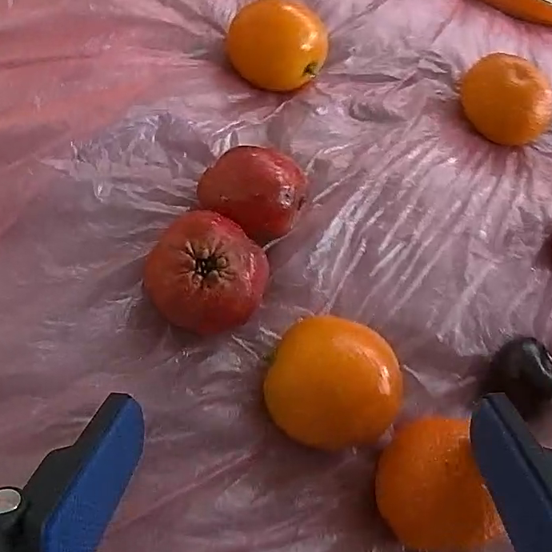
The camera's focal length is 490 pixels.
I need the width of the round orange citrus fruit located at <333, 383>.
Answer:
3.6 cm, roughly.
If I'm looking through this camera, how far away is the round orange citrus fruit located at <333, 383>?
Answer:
12.4 cm.
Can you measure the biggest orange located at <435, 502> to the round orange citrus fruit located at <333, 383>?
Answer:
4.2 cm
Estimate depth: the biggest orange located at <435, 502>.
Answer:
Approximately 11.5 cm.
